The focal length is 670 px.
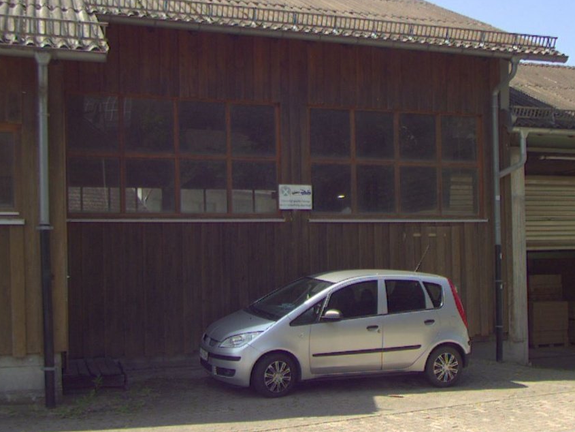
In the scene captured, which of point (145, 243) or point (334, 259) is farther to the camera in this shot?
point (334, 259)

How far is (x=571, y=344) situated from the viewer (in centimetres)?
1962

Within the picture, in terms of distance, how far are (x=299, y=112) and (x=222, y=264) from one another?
109 inches

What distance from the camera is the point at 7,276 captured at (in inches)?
296

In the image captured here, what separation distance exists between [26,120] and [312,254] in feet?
17.3

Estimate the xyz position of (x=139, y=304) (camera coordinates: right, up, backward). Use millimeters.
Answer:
(-2296, -1320, -10211)

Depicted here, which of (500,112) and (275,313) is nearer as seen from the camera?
(275,313)

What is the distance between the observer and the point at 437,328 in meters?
9.29

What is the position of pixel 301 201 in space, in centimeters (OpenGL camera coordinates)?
(22, 22, -1130)

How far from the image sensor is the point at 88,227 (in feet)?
33.0

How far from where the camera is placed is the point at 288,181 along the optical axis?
36.9 ft

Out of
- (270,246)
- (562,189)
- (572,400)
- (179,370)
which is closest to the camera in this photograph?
(572,400)

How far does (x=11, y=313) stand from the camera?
7459 millimetres

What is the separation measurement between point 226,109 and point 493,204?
17.0 feet

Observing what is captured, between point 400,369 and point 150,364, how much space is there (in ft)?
12.3

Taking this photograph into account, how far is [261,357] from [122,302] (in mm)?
2850

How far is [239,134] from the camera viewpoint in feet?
72.4

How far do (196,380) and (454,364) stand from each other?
11.8 ft

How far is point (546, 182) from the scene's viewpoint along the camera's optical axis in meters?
19.1

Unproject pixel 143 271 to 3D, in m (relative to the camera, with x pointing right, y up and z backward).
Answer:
(-2.24, -0.84, -10.29)

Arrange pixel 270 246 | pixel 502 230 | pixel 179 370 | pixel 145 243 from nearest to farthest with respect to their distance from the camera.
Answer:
pixel 179 370 → pixel 145 243 → pixel 270 246 → pixel 502 230

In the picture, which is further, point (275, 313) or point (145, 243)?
point (145, 243)

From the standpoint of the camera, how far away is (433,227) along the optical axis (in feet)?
39.7
